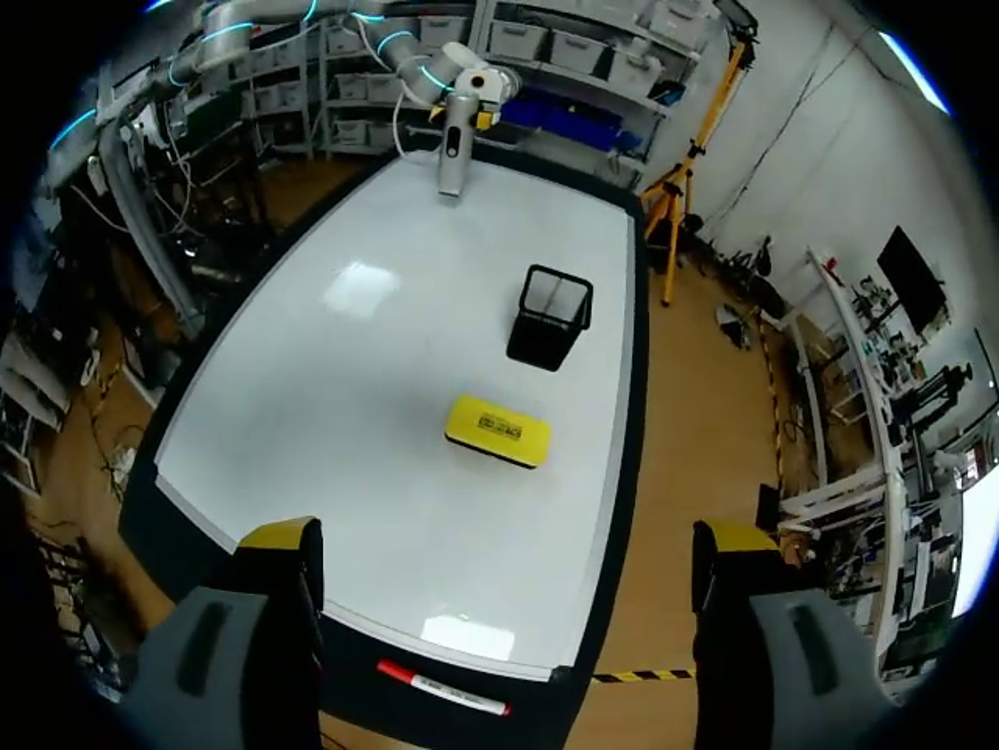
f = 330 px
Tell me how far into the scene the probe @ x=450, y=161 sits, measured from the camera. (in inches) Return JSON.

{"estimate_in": 17.3}

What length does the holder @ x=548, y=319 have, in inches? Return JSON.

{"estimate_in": 4.7}

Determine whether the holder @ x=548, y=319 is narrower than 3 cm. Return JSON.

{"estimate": false}

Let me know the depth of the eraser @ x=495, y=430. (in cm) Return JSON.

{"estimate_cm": 34.3}

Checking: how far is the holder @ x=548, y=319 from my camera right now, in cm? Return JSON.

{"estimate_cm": 33.9}

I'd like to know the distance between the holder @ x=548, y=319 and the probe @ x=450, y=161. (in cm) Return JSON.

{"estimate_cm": 33.6}

